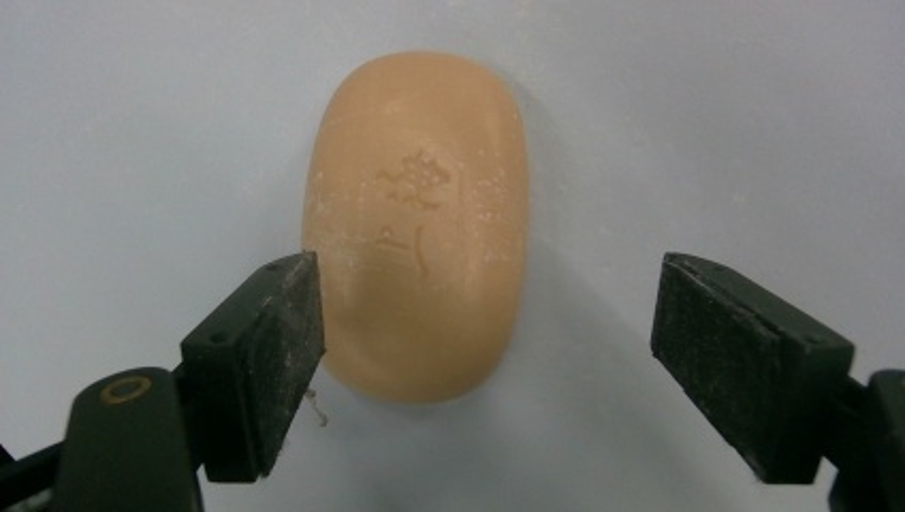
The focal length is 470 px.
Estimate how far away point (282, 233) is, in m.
0.14
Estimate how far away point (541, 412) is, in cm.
13.0
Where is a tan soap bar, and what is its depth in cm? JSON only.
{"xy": [417, 197], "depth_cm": 10.8}
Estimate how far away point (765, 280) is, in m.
0.13
